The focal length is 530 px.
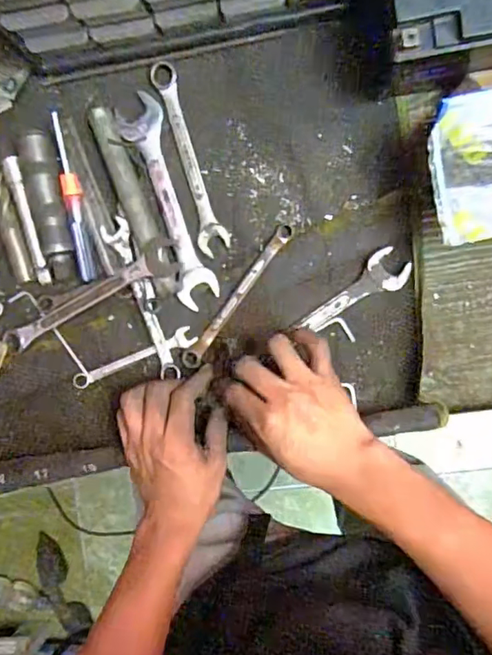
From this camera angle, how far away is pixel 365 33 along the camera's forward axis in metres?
0.451

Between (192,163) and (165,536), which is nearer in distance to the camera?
(165,536)

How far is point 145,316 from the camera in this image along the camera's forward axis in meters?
0.497

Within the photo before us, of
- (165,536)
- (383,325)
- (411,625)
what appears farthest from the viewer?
(383,325)

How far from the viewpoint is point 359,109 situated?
0.474m

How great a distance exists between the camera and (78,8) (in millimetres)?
408

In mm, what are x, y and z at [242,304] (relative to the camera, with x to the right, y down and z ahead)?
(-3, -21, 494)

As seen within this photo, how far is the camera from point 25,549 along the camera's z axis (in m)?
1.307

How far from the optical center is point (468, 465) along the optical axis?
1235 millimetres

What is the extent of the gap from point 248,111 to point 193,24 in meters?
0.083

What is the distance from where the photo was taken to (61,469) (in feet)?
1.670

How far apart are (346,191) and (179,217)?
0.510 feet

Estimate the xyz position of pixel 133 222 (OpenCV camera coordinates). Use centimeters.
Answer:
(-10.2, -9.6, 48.0)

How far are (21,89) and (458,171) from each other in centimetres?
38.5

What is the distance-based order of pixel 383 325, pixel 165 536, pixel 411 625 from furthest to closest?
pixel 383 325
pixel 165 536
pixel 411 625

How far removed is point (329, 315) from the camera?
0.484m

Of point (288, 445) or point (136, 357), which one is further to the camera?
point (136, 357)

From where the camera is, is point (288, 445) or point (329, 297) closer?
point (288, 445)

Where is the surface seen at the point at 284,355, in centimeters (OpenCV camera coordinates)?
(3.1, 2.2, 42.6)

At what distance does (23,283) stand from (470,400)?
435mm

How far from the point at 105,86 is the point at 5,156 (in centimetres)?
11.2

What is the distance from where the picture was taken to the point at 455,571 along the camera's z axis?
1.209 ft

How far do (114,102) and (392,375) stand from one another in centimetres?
36.1
